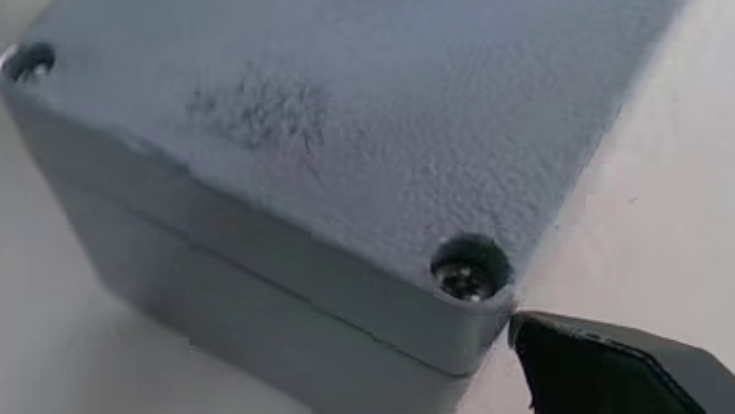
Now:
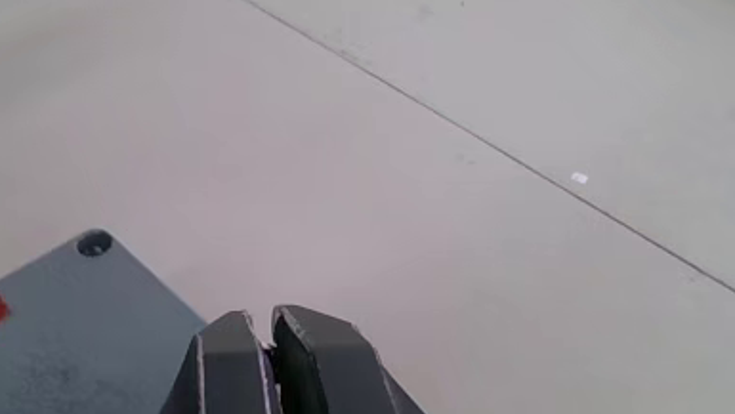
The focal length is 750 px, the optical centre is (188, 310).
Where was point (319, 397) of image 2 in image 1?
on the gripper
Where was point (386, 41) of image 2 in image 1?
out of view
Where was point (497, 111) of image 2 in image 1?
out of view
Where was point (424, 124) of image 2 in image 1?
out of view
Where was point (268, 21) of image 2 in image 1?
out of view
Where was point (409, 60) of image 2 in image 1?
out of view
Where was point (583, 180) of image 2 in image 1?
out of view
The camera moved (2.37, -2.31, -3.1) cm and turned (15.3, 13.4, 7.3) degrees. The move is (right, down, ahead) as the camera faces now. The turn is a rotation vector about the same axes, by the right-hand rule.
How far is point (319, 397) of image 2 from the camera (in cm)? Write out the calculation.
In image 1: it moves with the camera, so can't triangulate
Depth ≈ 7.2 cm
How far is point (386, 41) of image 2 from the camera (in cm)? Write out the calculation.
In image 1: out of view, so can't triangulate
Depth ≈ 30.8 cm
